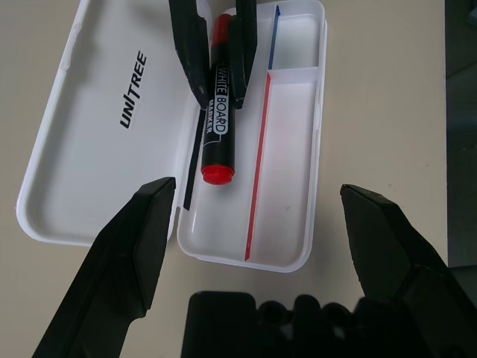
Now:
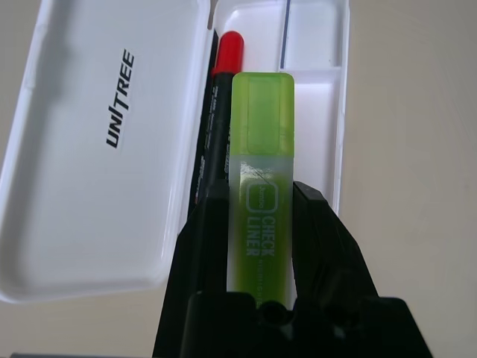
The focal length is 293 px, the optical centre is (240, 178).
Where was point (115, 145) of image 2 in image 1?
[127, 126]
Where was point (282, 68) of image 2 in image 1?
[269, 69]
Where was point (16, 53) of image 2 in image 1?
[44, 65]
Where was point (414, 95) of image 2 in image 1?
[380, 89]
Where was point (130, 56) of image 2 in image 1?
[143, 56]
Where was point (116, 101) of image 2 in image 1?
[130, 91]
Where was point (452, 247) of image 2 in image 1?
[415, 214]
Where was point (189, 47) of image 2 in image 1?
hidden
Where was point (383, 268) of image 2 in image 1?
hidden
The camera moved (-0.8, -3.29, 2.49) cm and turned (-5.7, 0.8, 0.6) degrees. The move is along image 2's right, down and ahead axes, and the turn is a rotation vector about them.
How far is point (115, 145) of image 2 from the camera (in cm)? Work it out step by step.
Same point in image 1: (127, 126)
Lens distortion: small
Without the rotation = (127, 126) rotated by (5.7, -0.8, -0.6) degrees = (119, 96)
Disparity in y = 96 − 145 = -49 px
Pixels from centre = 96 − 178 = -82 px
Depth = (focal length × move down − pixels from centre × move ahead) ÷ disparity = (293 × (-3.29) − (-82) × 2.49) ÷ (-49) = (-963.97 − (-204.18)) ÷ (-49) = -759.79 ÷ (-49) = 15.5 cm
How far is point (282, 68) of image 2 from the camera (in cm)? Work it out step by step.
Same point in image 1: (269, 69)
Lens distortion: small
Without the rotation = (269, 69) rotated by (5.7, -0.8, -0.6) degrees = (265, 34)
Disparity in y = 34 − 68 = -34 px
Pixels from centre = 34 − 178 = -144 px
Depth = (focal length × move down − pixels from centre × move ahead) ÷ disparity = (293 × (-3.29) − (-144) × 2.49) ÷ (-34) = (-963.97 − (-358.56)) ÷ (-34) = -605.41 ÷ (-34) = 17.8 cm
